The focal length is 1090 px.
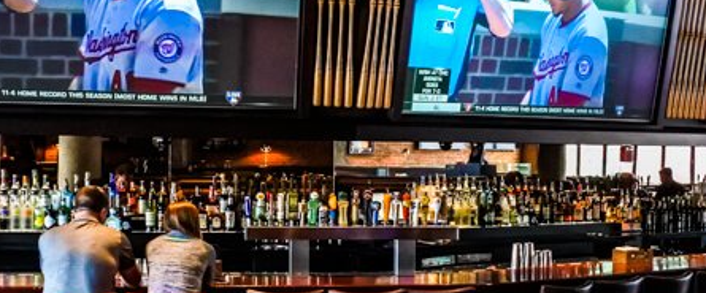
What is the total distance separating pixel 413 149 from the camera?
14.2 m

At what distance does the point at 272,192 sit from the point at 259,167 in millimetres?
4906

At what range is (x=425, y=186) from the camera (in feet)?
29.1

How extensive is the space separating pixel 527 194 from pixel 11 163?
6594 mm

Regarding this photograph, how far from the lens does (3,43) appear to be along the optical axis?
22.9ft

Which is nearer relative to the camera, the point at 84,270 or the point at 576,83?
the point at 84,270

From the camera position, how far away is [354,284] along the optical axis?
242 inches

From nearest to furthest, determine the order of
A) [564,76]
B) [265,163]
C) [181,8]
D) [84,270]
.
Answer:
[84,270], [181,8], [564,76], [265,163]

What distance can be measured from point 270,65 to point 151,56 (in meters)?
0.80

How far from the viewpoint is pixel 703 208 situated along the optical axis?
10440mm

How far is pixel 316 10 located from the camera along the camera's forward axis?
7460 mm

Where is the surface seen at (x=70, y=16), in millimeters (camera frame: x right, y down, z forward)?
(-1827, -842, 7027)

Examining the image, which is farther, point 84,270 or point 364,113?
point 364,113

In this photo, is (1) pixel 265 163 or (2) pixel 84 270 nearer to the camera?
(2) pixel 84 270

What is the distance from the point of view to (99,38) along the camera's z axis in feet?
23.3

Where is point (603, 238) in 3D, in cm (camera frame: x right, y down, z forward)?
(213, 78, 937)

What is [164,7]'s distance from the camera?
715 centimetres

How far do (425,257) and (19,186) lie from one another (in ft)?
10.1

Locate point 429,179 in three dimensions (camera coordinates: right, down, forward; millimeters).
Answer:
(637, 279, 9194)

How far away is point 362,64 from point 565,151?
24.5 ft

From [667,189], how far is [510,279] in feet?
14.3

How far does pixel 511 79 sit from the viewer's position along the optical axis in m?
8.31

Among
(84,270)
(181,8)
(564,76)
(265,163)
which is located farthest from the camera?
(265,163)
